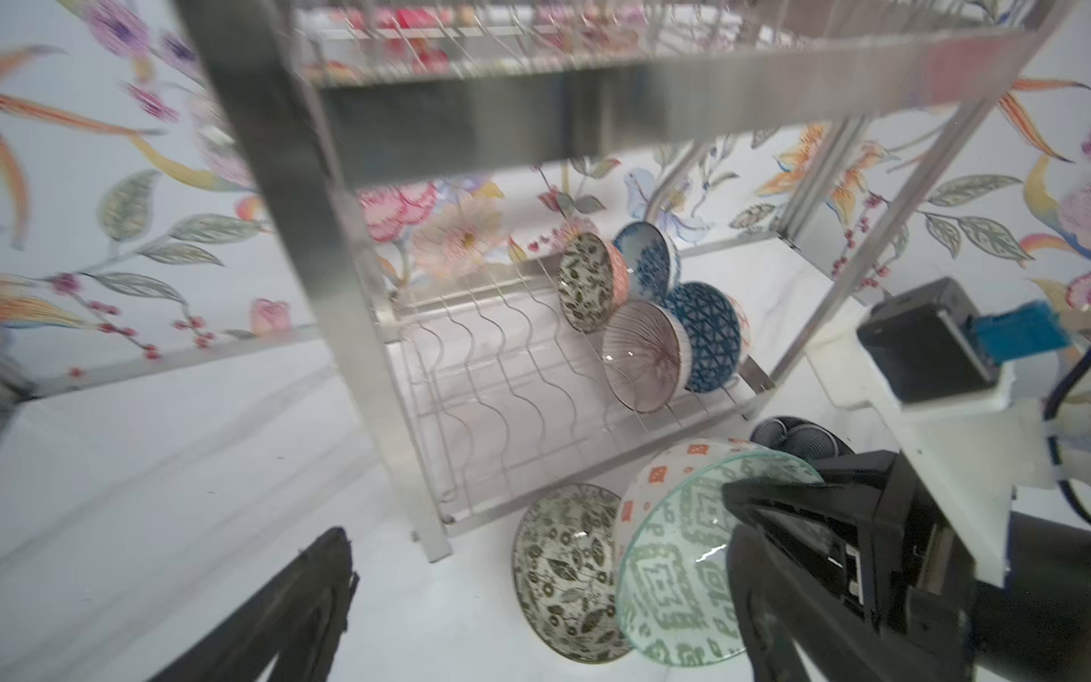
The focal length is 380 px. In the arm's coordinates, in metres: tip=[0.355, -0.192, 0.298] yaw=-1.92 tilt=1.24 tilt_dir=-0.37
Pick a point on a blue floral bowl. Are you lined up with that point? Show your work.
Blue floral bowl: pixel (699, 304)
Going straight down, the gripper lands at: (517, 676)
Error right in the image ≈ 0.188 m
Error up in the image ≈ 0.279 m
Image right, in the arm's axes = (cos(yaw), sin(yaw)) = (cos(-1.92), sin(-1.92)) = (-0.342, -0.940)
Image up, in the arm's axes = (-sin(yaw), cos(yaw)) = (0.940, -0.342)
Move = error right × image right + error up × image up = 0.188 × (-0.342, -0.940) + 0.279 × (0.940, -0.342) = (0.198, -0.272) m
Goal = tip + move = (0.355, -0.192) + (0.198, -0.272) = (0.553, -0.464) m
Length of the move = √(0.198² + (-0.272)²) = 0.336 m
Lined up (within 0.02 m)? 0.336 ≥ 0.02, so no
